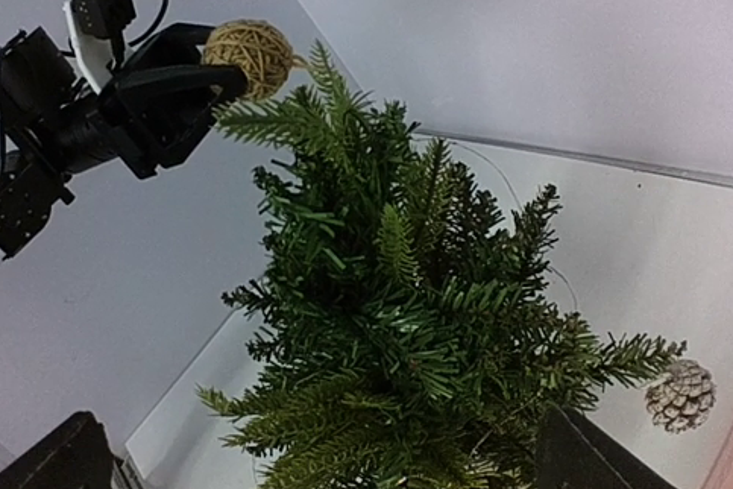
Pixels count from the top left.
> Someone meant to say 'the right one' of the frosted pinecone and the brown twine ball, as the camera sees them, but said 'the left one' by mistake. Which did they intend, the frosted pinecone or the brown twine ball?
the frosted pinecone
> Shifting the gripper to the camera's left: is that moving closer to the frosted pinecone?
no
